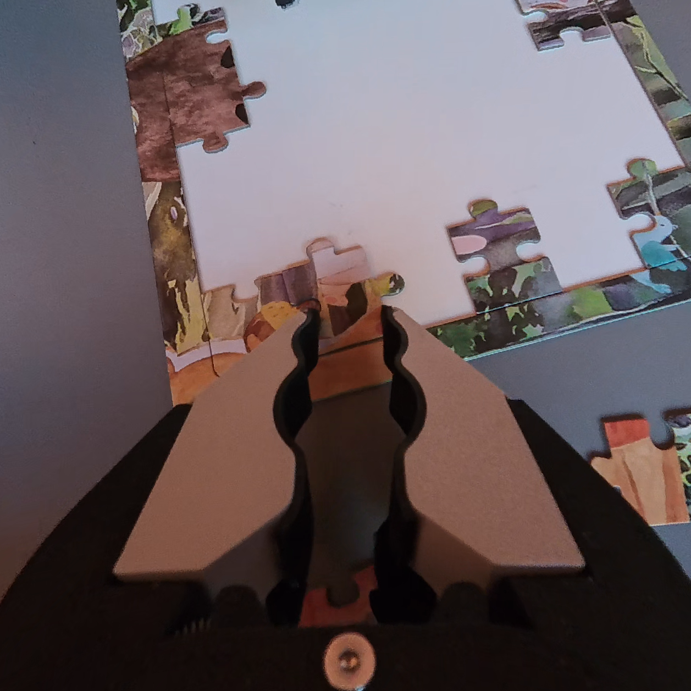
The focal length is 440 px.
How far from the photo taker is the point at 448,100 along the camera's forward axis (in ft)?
0.591

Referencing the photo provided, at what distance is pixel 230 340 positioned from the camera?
0.520 ft

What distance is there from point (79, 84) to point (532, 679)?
0.255 metres

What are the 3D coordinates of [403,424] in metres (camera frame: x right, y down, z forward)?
(0.015, 0.020, 0.111)

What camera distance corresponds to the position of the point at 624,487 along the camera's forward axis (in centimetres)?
13.3

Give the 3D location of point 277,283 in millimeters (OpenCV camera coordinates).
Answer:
(-24, -22, 163)

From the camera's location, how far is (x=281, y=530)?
7.0cm

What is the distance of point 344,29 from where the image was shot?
7.71 inches

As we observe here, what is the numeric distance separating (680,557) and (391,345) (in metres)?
0.105

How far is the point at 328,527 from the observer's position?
0.137m

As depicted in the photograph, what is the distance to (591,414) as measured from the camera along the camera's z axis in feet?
0.461

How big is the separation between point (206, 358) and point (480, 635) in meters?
0.128

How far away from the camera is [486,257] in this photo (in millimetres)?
159

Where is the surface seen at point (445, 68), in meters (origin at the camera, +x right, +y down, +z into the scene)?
(0.042, -0.115, 0.185)

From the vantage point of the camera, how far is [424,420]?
9.0 cm

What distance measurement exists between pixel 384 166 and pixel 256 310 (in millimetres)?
75
